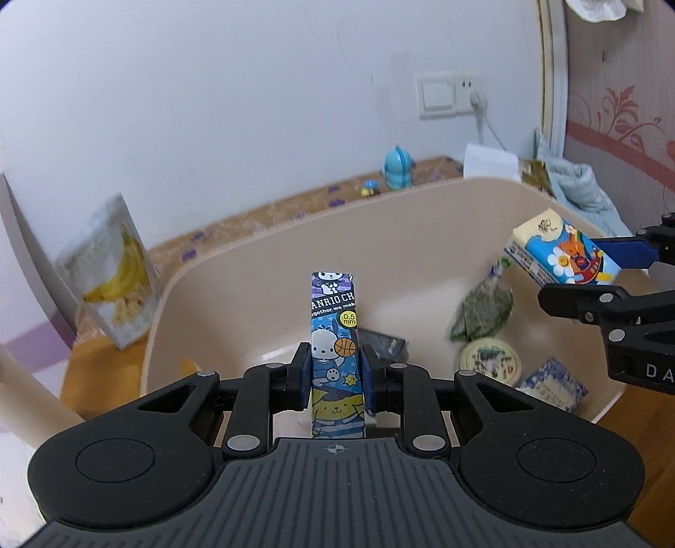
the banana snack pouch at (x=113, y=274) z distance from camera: 29.5cm
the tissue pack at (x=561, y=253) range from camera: 13.8cm
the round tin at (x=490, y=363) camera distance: 21.7cm
